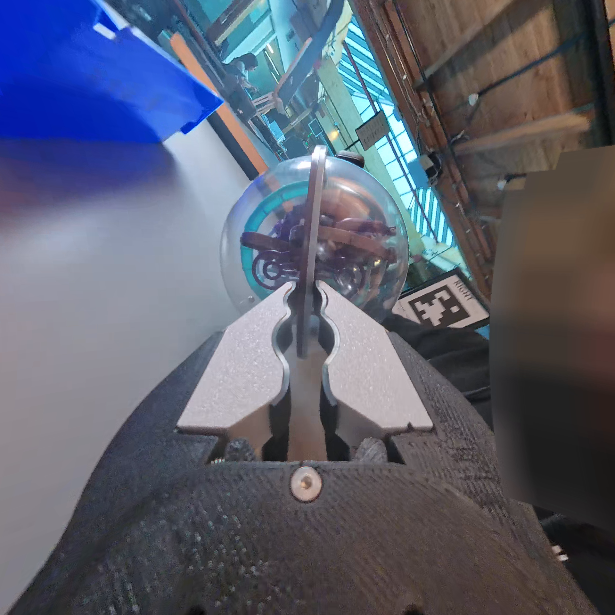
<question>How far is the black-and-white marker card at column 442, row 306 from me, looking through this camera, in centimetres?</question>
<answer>Around 92 cm</answer>
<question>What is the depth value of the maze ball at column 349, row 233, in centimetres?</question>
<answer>Around 14 cm</answer>
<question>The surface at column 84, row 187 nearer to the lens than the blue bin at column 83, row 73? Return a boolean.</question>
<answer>False</answer>
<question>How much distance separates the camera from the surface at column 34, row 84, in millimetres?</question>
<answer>Around 134 mm</answer>
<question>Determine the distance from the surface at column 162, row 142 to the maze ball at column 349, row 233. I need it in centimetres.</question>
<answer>Around 36 cm</answer>
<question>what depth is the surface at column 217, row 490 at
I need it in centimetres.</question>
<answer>Around 5 cm</answer>
